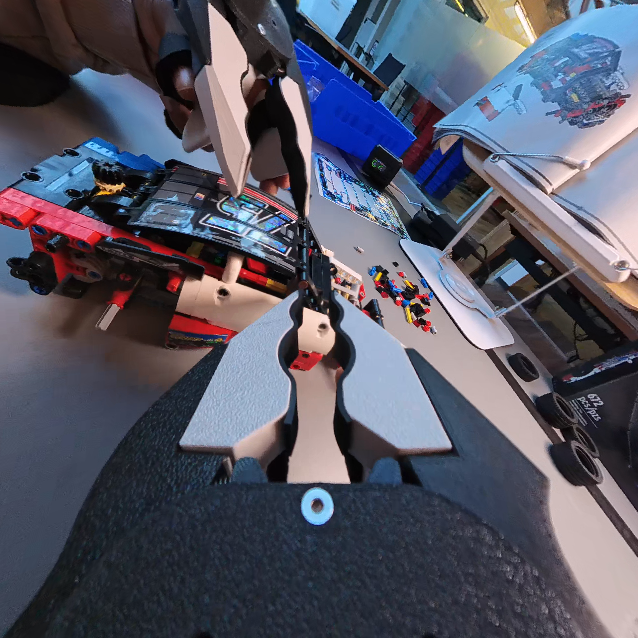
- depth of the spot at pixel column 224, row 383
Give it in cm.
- Roughly 7.9 cm from the viewpoint.
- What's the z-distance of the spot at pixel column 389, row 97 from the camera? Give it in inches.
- 186.5 in.
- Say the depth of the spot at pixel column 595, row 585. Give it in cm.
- It's about 21.9 cm away.
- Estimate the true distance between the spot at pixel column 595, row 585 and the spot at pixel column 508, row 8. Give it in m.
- Roughly 5.960 m.
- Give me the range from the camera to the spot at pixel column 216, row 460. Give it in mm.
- 60 mm from the camera.
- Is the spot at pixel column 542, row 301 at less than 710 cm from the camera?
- Yes.
